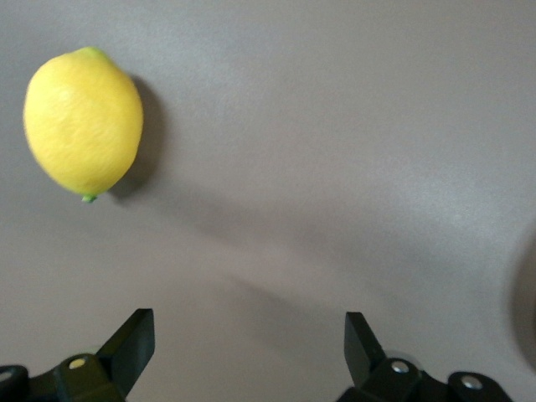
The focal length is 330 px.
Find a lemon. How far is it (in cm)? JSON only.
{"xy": [82, 113], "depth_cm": 18.5}
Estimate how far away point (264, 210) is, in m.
0.245
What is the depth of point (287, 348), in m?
0.266
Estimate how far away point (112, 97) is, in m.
0.192
